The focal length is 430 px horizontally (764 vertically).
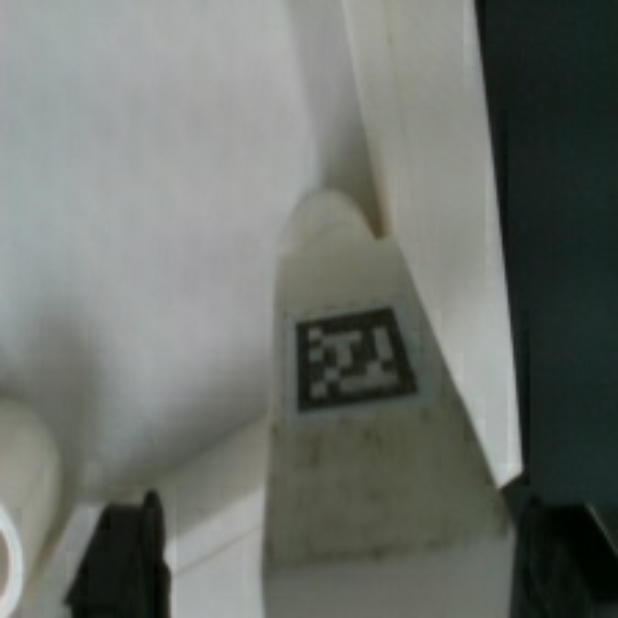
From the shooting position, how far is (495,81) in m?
0.13

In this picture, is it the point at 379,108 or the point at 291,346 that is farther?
the point at 379,108

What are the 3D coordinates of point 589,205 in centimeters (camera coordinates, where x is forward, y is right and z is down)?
(14.4, 9.1, -1.8)

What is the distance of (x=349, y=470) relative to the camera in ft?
0.20

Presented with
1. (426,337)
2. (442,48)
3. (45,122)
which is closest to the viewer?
(426,337)

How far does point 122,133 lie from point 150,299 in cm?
2.9

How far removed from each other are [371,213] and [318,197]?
1.7 cm

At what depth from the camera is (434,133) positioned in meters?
0.11

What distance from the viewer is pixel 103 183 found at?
0.13m

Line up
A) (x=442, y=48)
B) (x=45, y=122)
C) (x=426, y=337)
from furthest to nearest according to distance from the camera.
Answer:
(x=45, y=122), (x=442, y=48), (x=426, y=337)

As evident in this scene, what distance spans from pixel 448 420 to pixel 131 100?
0.10 meters

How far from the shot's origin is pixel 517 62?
13.3 cm

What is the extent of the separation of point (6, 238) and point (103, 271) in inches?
1.11

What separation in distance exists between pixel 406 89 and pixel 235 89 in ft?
0.17

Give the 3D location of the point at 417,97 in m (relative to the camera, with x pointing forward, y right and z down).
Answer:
(0.108, 0.026, -0.029)

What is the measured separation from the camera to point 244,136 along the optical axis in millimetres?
131

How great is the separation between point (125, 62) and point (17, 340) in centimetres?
6.2

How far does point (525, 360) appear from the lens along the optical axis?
155 millimetres

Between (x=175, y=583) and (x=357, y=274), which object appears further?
(x=175, y=583)

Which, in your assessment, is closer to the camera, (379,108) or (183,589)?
(379,108)

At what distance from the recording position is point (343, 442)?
0.07 meters

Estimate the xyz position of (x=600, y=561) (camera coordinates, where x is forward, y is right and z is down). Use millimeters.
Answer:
(70, 46, 23)

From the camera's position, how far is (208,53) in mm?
125
